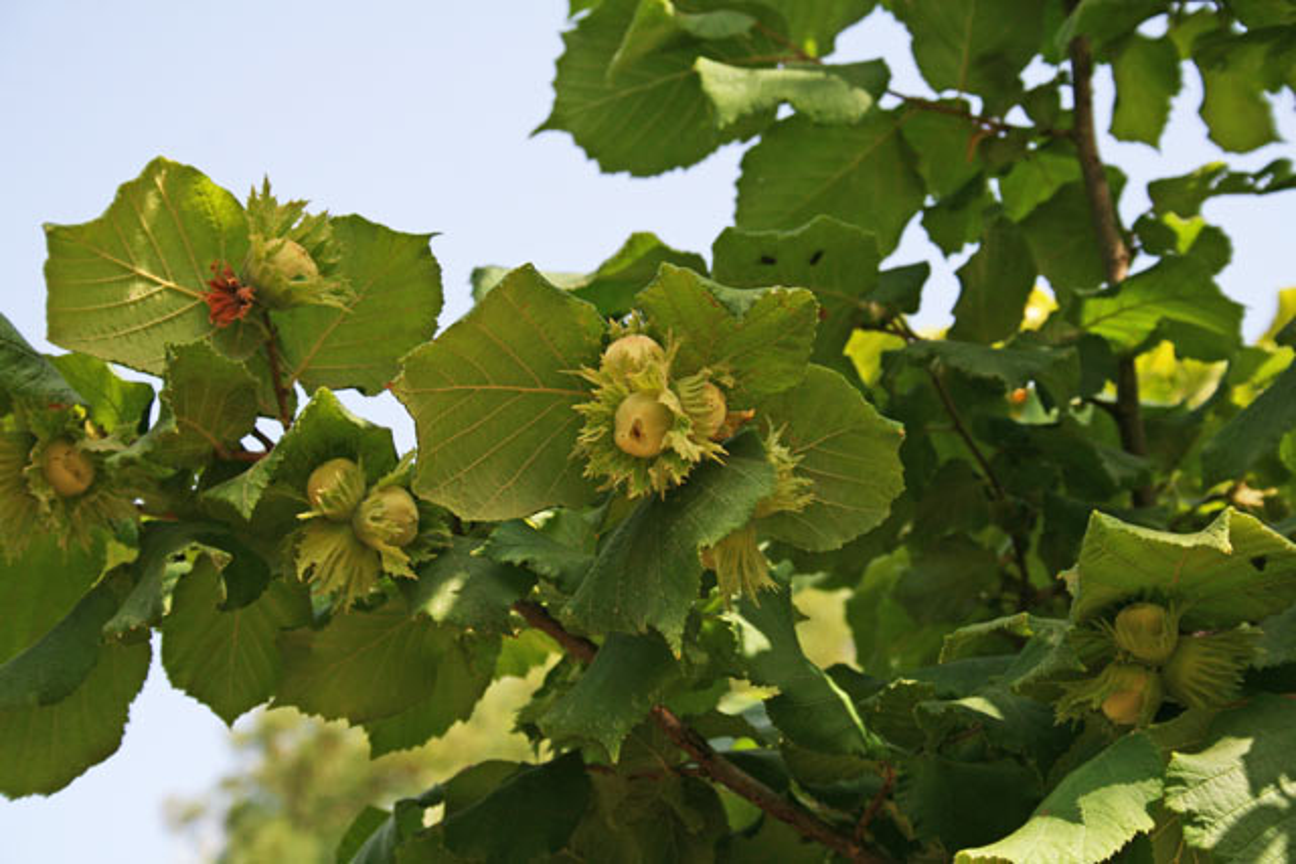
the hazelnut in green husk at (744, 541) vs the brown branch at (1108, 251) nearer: the hazelnut in green husk
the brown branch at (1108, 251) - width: 1.3 cm
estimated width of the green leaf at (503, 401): 7.3 cm
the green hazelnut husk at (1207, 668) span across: 3.2 cm
